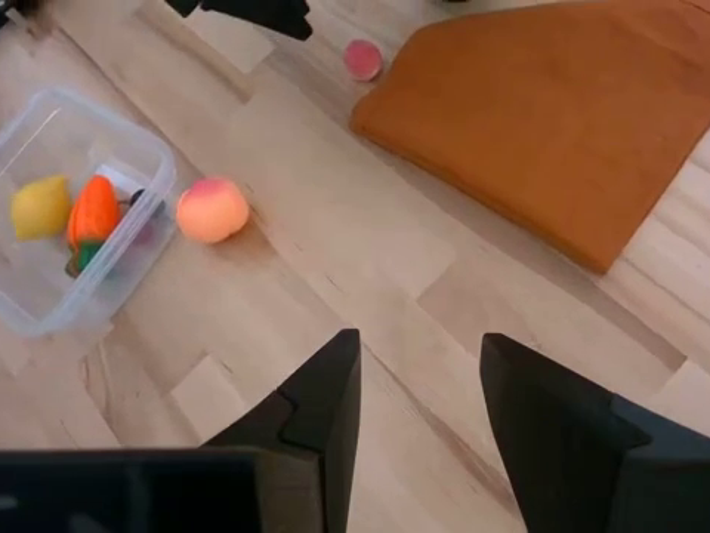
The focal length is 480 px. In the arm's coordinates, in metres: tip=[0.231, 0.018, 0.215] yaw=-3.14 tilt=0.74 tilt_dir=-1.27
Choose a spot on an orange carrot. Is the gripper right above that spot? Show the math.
Orange carrot: pixel (92, 212)
Spot straight below the gripper: (473, 411)
Gap right in the image: about -0.284 m
Gap up in the image: about 0.149 m
Image right, in the arm's axes = (cos(yaw), sin(yaw)) = (cos(-3.14), sin(-3.14)) = (-1.000, -0.002)
Image up, in the arm's axes = (-sin(yaw), cos(yaw)) = (0.002, -1.000)
Move = gap right * image right + gap up * image up = -0.284 * (-1.000, -0.002) + 0.149 * (0.002, -1.000) = (0.284, -0.148) m
Target = tip + move = (0.231, 0.018) + (0.284, -0.148) = (0.515, -0.130) m
Length of the move = sqrt(0.284^2 + (-0.148)^2) = 0.320 m
Lined up (within 0.02 m)? 0.320 >= 0.02, so no
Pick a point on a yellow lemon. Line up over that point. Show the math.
Yellow lemon: pixel (42, 208)
Spot straight below the gripper: (473, 411)
Gap right in the image: about -0.341 m
Gap up in the image: about 0.163 m
Image right, in the arm's axes = (cos(yaw), sin(yaw)) = (cos(-3.14), sin(-3.14)) = (-1.000, -0.002)
Image up, in the arm's axes = (-sin(yaw), cos(yaw)) = (0.002, -1.000)
Move = gap right * image right + gap up * image up = -0.341 * (-1.000, -0.002) + 0.163 * (0.002, -1.000) = (0.341, -0.162) m
Target = tip + move = (0.231, 0.018) + (0.341, -0.162) = (0.572, -0.144) m
Length of the move = sqrt(0.341^2 + (-0.162)^2) = 0.378 m
Lined up to begin with (within 0.02 m)? 0.378 >= 0.02, so no
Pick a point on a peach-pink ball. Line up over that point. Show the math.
Peach-pink ball: pixel (213, 210)
Spot straight below the gripper: (473, 411)
Gap right in the image: about -0.178 m
Gap up in the image: about 0.142 m
Image right, in the arm's axes = (cos(yaw), sin(yaw)) = (cos(-3.14), sin(-3.14)) = (-1.000, -0.002)
Image up, in the arm's axes = (-sin(yaw), cos(yaw)) = (0.002, -1.000)
Move = gap right * image right + gap up * image up = -0.178 * (-1.000, -0.002) + 0.142 * (0.002, -1.000) = (0.178, -0.142) m
Target = tip + move = (0.231, 0.018) + (0.178, -0.142) = (0.409, -0.124) m
Length of the move = sqrt(0.178^2 + (-0.142)^2) = 0.228 m
Lined up to begin with (within 0.02 m)? 0.228 >= 0.02, so no
